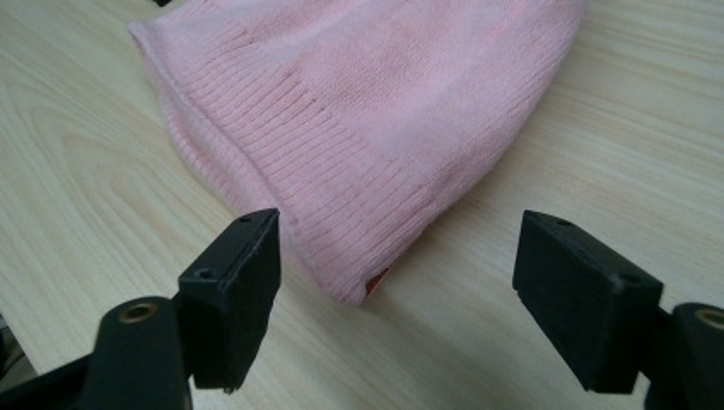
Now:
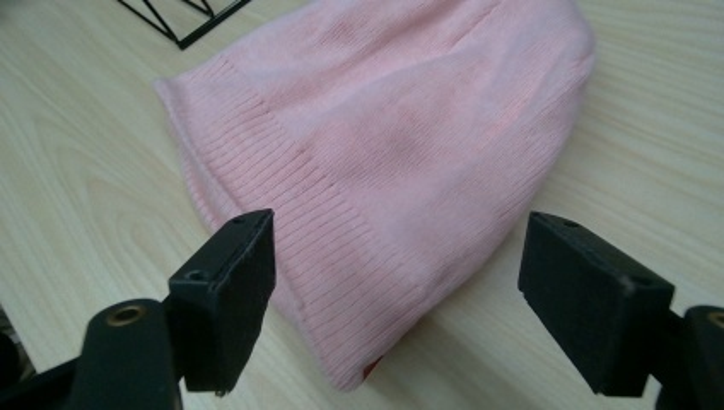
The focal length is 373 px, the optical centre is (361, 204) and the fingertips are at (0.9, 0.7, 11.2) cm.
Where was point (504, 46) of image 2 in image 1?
out of view
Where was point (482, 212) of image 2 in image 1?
[488, 109]
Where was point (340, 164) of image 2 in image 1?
[331, 85]
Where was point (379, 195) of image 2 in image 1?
[375, 116]
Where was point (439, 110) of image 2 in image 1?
[434, 22]
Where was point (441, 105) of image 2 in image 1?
[436, 16]
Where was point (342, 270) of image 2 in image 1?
[338, 185]
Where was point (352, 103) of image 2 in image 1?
[341, 23]
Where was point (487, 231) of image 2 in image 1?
[495, 126]
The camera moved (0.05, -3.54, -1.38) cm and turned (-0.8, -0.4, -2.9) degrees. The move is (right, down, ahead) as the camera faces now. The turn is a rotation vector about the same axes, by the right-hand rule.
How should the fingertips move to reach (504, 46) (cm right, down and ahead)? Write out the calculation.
Match in image 1: out of view, so can't triangulate
Depth by eye ~ 17.5 cm
Right of the camera = (x - centre x) * depth / focal length = (504 - 361) * 17.5 / 373 = 6.7 cm
Down from the camera = (y - centre y) * depth / focal length = (46 - 204) * 17.5 / 373 = -7.4 cm
Offset = (right, down, depth) - fingertips = (6.7, -7.4, 17.5) - (0.9, 0.7, 11.2) = (5.8, -8.1, 6.3) cm
Between the fingers? no
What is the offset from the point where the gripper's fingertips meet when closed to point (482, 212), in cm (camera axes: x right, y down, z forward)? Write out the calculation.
Match in image 1: (488, 109)
Lens distortion: small
Without the rotation = (488, 109) rotated by (0.8, 0.4, 2.9) degrees = (496, 110)
Shift in y = 110 - 212 = -102 px
Pixels from centre = 110 - 204 = -94 px
Depth = (focal length * move down - pixels from centre * move ahead) / shift = (373 * (-3.54) - (-94) * (-1.38)) / (-102) = (-1320.42 - 129.72) / (-102) = -1450.14 / (-102) = 14.2 cm
Right of the camera = (x - centre x) * depth / focal length = (482 - 361) * 14.2 / 373 = 4.6 cm
Down from the camera = (y - centre y) * depth / focal length = (212 - 204) * 14.2 / 373 = 0.3 cm
Offset = (right, down, depth) - fingertips = (4.6, 0.3, 14.2) - (0.9, 0.7, 11.2) = (3.7, -0.4, 3.0) cm
Between the fingers? no
